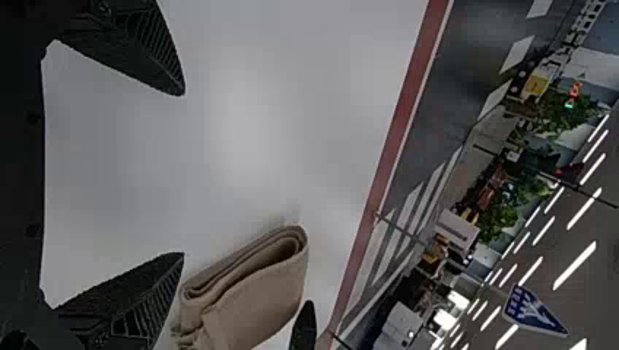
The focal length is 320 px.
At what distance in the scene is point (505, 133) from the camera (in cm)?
841.3

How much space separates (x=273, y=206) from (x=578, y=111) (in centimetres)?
942.6

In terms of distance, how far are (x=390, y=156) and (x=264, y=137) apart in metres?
2.96

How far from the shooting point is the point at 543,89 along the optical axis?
703.6 cm

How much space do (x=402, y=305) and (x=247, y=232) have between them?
7.80 meters

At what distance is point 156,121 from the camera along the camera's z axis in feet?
0.87

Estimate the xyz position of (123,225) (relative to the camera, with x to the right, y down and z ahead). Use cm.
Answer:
(-16.8, 4.7, 28.3)

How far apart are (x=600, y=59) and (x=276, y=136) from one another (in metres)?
15.17

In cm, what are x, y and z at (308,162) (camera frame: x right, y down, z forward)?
(-0.1, -1.6, 46.6)

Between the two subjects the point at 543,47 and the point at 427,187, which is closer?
the point at 427,187

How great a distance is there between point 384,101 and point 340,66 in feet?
0.51

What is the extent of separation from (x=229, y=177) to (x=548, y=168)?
6.75 metres

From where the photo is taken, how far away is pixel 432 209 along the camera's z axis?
6733 mm

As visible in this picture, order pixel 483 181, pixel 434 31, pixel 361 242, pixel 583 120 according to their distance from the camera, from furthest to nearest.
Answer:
pixel 483 181, pixel 583 120, pixel 361 242, pixel 434 31

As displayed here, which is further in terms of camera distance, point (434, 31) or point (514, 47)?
point (514, 47)

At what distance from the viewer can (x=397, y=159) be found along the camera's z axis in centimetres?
346.5

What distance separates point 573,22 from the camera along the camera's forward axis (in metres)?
10.51

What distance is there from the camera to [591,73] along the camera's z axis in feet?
36.42

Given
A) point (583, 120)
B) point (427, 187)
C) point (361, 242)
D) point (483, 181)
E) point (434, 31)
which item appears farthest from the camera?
point (483, 181)

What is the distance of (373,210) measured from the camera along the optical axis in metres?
3.62

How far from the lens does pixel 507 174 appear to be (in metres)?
10.71

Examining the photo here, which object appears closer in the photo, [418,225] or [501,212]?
[418,225]

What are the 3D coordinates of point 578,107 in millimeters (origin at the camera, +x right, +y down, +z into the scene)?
(6293, -1557, 7315)
